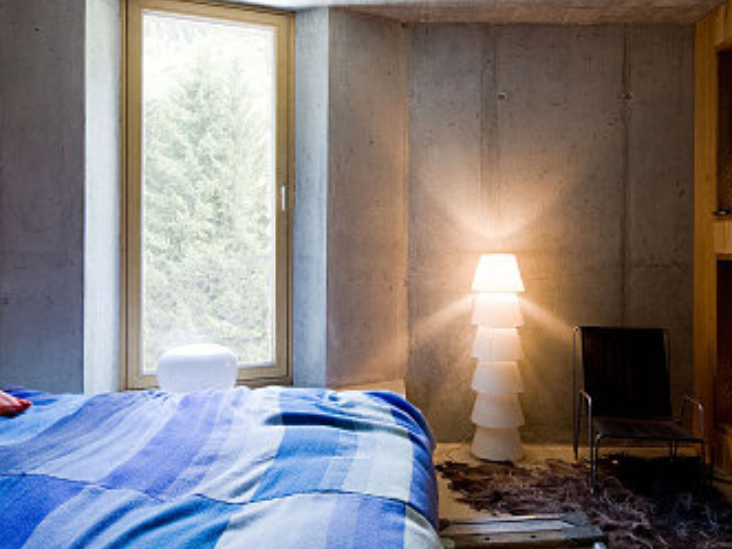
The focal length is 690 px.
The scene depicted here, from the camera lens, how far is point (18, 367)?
3429mm

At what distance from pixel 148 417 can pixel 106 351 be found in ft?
5.56

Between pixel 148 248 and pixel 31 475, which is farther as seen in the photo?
pixel 148 248

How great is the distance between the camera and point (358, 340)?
4168 mm

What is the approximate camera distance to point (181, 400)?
8.08ft

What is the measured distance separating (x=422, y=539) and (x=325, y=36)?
10.4 ft

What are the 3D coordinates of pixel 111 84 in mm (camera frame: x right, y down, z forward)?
(-1303, -996, 3758)

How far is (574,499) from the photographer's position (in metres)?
3.30

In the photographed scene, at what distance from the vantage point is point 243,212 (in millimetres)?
4113

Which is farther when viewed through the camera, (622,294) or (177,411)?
(622,294)

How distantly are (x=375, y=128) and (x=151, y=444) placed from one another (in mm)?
2614

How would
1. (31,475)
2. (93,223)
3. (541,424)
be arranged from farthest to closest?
(541,424) > (93,223) > (31,475)

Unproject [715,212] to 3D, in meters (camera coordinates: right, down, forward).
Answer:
(2.04, -0.36, 3.76)

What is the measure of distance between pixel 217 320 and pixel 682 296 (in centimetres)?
283

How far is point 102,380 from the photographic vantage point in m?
3.76

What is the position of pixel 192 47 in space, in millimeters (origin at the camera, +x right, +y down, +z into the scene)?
(-957, -1286, 3987)

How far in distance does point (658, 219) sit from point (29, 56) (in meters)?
3.52

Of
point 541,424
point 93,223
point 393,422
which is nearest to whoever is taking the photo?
point 393,422

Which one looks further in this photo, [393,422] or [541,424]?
[541,424]

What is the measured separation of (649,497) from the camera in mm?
3275

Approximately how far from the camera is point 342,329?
4126mm

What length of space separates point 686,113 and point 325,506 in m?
3.60

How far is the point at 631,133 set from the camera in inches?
161
